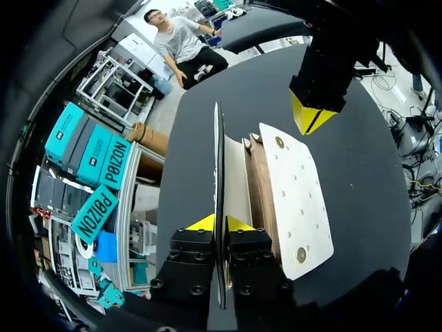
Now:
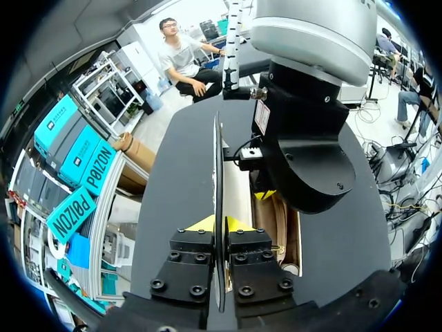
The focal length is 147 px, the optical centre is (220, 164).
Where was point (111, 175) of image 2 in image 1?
[129, 167]
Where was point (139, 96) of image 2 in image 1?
[147, 84]
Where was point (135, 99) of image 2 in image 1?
[144, 88]
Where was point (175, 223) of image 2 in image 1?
[192, 209]
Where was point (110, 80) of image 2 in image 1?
[114, 75]
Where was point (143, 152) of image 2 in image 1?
[158, 138]
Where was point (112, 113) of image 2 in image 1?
[123, 105]
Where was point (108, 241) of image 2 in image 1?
[135, 231]
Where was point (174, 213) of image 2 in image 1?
[191, 199]
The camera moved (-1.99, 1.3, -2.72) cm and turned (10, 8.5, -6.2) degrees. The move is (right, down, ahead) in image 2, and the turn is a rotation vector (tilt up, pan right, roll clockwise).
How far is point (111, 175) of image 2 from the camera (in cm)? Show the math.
In image 1: (129, 167)
Lens distortion: too large to triangulate
Estimated depth ≈ 72.9 cm
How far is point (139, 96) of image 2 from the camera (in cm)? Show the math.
In image 1: (147, 84)
Lens distortion: too large to triangulate
Estimated depth ≈ 298.4 cm
